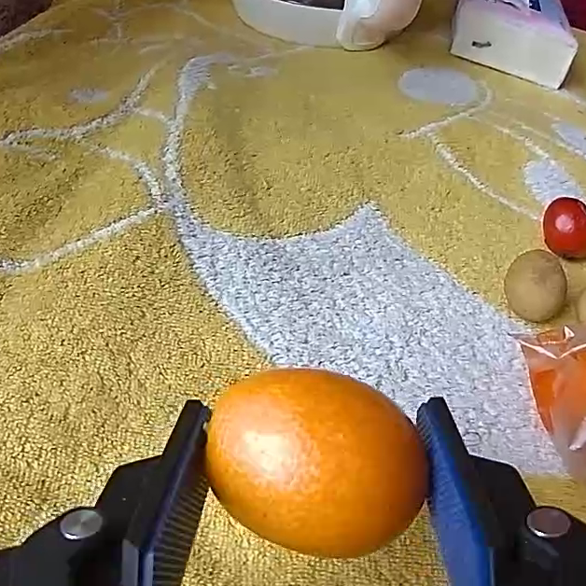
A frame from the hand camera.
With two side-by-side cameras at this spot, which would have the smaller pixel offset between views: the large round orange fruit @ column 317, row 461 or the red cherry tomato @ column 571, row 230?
The red cherry tomato
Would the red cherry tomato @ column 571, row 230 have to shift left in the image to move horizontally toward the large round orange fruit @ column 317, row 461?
Yes
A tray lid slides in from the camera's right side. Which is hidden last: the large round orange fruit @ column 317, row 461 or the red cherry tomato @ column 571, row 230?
The large round orange fruit
